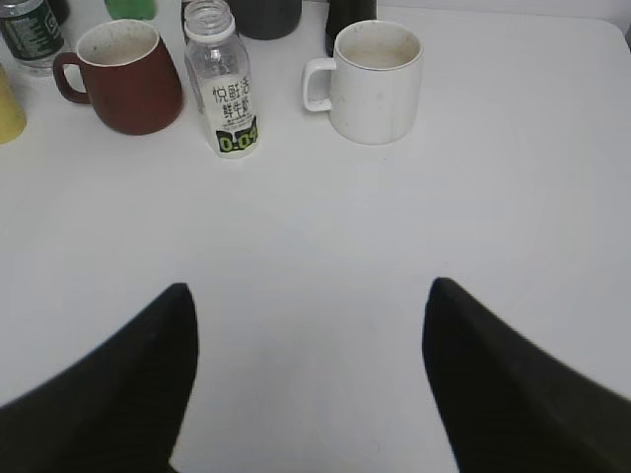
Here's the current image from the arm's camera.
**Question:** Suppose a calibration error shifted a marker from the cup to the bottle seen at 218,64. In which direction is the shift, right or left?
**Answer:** Left.

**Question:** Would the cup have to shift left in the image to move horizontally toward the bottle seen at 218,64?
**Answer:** Yes.

